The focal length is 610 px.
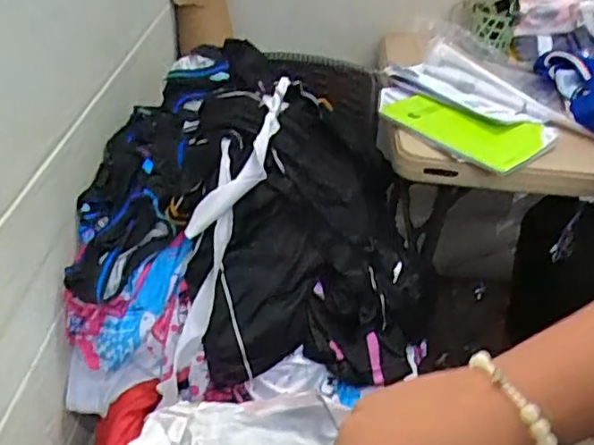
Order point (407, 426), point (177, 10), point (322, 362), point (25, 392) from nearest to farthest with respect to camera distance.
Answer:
1. point (407, 426)
2. point (25, 392)
3. point (322, 362)
4. point (177, 10)

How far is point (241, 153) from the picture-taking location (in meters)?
0.798

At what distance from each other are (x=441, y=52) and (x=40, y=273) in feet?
2.700

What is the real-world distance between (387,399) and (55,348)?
0.620 m

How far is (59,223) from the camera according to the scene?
77.2 cm

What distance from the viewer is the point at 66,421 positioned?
0.857 m

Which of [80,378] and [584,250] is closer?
[80,378]

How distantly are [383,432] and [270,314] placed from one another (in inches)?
20.70

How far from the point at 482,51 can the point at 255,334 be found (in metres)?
0.805

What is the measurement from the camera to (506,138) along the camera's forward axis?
0.998 metres

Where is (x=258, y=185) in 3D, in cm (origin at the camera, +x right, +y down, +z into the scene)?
(-5.0, -4.9, 79.5)

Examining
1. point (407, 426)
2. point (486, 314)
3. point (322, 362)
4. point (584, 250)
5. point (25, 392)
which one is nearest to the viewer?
point (407, 426)

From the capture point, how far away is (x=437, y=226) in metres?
1.208

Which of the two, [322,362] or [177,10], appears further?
[177,10]

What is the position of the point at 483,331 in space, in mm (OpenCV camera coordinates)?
(540, 317, 1752)

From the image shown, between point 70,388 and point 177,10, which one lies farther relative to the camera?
point 177,10

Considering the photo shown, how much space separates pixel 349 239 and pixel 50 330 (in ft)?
1.395

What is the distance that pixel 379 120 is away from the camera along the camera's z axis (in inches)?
40.79

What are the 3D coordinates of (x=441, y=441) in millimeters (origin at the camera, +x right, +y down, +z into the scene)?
(68, 103, 283)

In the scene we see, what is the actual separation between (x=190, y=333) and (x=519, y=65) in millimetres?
923

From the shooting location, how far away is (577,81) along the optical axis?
1159mm

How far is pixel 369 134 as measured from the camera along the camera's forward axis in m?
1.039

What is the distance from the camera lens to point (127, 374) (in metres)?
0.826
